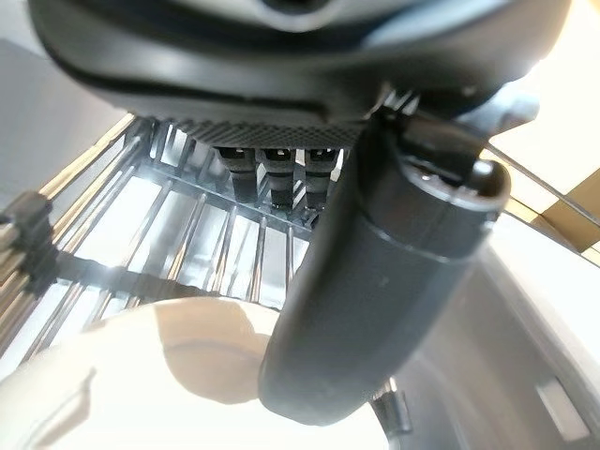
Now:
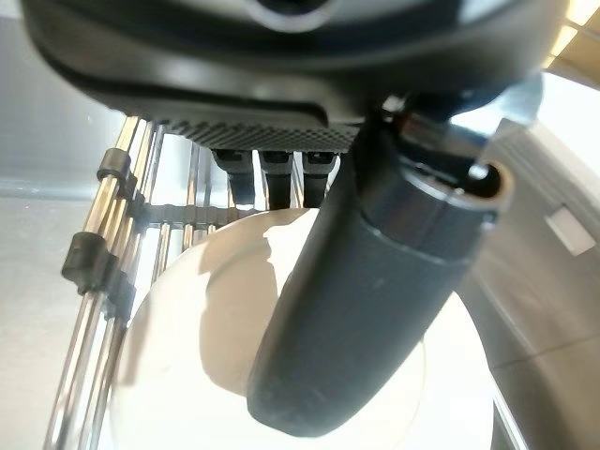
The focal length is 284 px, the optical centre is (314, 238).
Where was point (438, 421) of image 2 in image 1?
out of view
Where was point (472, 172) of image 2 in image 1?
on the gripper
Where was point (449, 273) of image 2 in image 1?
on the gripper
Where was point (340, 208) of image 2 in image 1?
on the gripper
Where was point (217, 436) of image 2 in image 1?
out of view
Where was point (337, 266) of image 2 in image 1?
on the gripper
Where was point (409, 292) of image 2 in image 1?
on the gripper
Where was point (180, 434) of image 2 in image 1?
out of view
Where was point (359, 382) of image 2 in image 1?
on the gripper
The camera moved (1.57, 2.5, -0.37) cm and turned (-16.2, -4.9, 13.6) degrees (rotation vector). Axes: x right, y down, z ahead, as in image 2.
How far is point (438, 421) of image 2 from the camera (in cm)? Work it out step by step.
In image 1: out of view, so can't triangulate
Estimated depth ≈ 13.1 cm
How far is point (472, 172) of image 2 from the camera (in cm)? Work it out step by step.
In image 1: it moves with the camera, so can't triangulate
Estimated depth ≈ 5.3 cm
